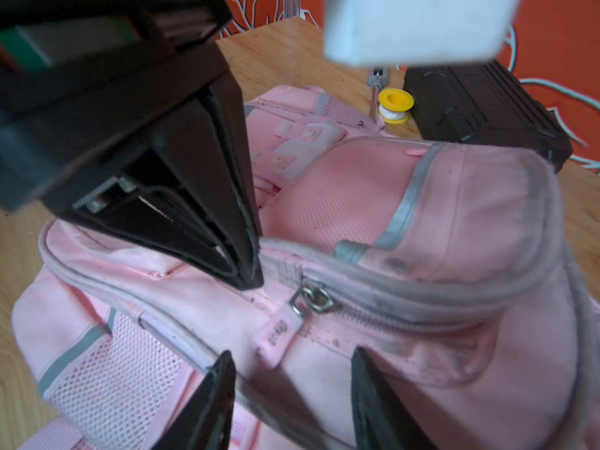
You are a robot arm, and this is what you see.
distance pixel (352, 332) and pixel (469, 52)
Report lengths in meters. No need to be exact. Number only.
0.09
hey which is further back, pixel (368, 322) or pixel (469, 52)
pixel (368, 322)
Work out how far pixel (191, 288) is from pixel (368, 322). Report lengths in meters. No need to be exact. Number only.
0.08
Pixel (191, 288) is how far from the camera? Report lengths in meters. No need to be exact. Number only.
0.12
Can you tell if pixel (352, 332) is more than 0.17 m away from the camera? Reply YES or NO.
NO
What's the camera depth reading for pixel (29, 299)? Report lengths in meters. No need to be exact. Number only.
0.15
